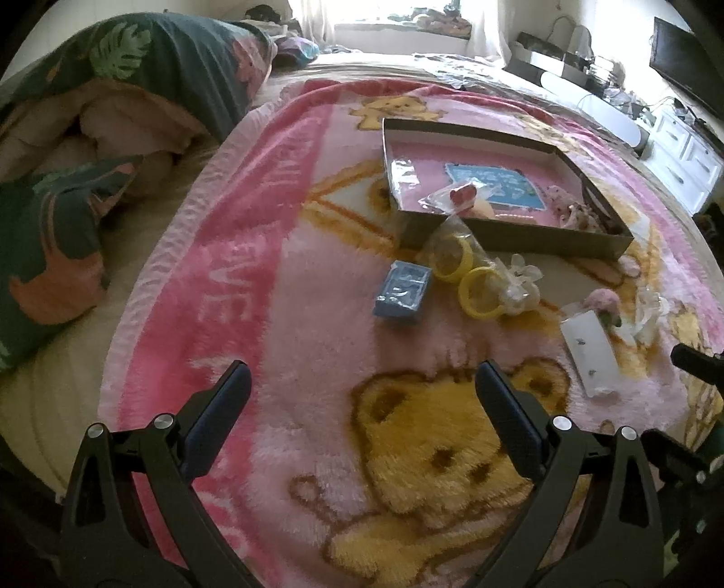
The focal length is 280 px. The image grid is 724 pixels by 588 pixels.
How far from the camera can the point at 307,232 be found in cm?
25.3

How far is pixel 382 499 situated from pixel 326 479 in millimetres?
33

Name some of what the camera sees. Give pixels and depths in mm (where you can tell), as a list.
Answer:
- yellow bangles (466,276)
- tray (511,235): 217 mm
- blanket (316,334): 186 mm

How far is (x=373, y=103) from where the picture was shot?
0.487 meters

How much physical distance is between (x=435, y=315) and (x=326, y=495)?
0.139 metres

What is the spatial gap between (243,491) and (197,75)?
46.1 centimetres

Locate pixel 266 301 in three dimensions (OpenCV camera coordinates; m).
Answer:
(-0.072, 0.010, 0.204)

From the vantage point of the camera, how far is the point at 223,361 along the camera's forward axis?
0.174 m

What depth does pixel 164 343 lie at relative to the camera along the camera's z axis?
17.6 cm

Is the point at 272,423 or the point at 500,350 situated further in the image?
the point at 500,350

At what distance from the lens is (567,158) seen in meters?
0.318

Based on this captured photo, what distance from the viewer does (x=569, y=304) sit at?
7.75 inches

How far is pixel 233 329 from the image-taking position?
18.9cm

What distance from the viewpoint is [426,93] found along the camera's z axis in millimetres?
535

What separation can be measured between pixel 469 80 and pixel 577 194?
2.255 ft

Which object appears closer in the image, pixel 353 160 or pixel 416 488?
pixel 416 488

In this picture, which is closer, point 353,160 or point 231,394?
point 231,394

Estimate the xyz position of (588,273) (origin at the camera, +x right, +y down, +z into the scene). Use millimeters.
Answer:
(239, -16, 220)
